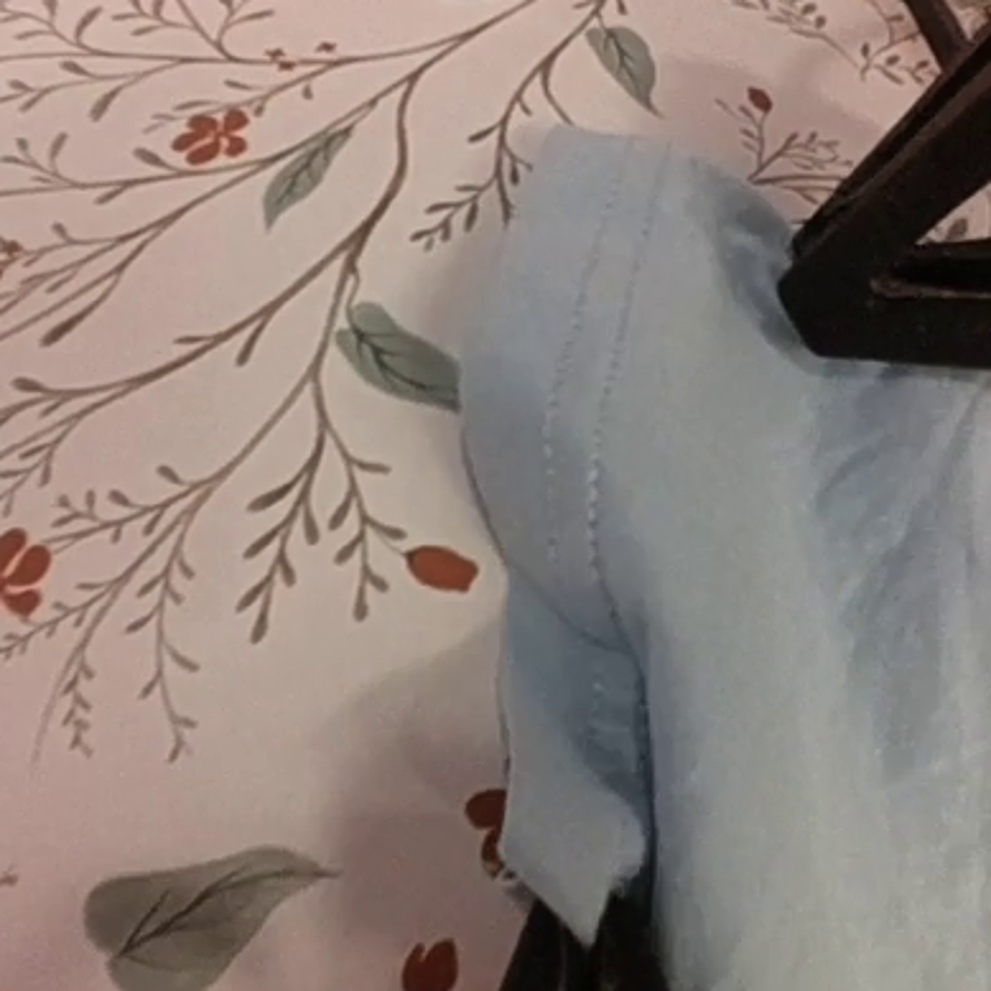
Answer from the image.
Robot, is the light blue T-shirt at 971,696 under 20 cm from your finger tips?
yes
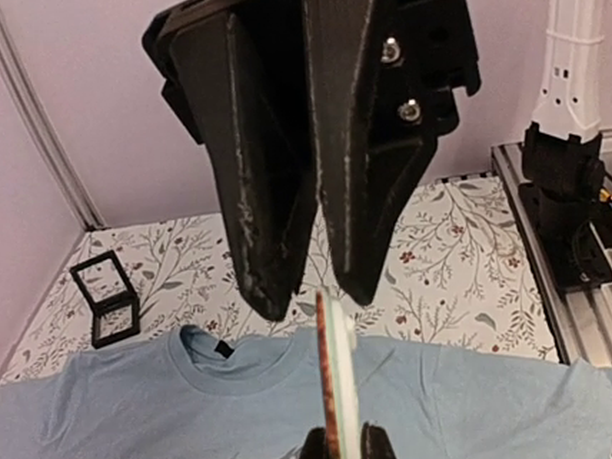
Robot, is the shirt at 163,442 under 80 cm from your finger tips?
yes
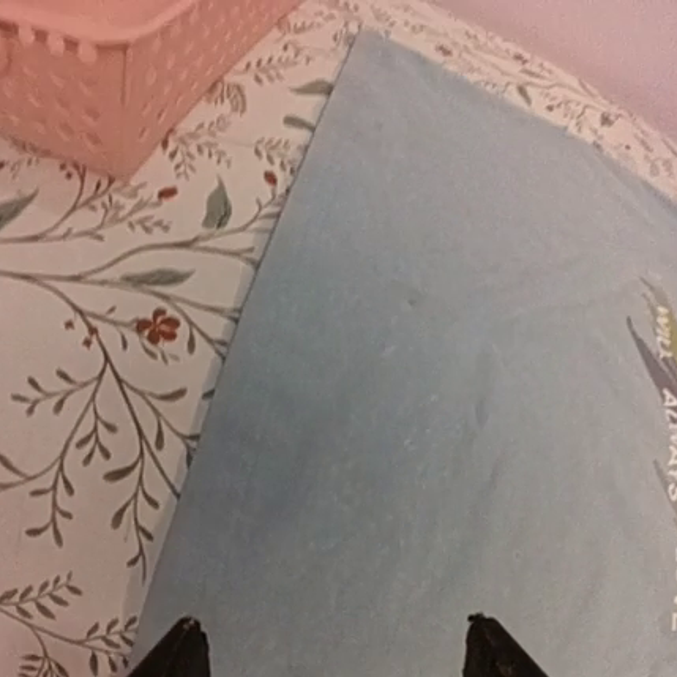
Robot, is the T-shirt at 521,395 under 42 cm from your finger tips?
yes
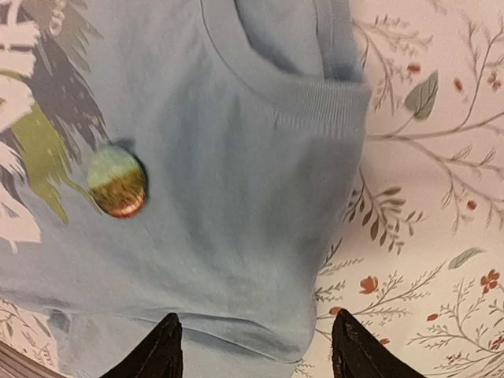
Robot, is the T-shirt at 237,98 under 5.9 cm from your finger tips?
no
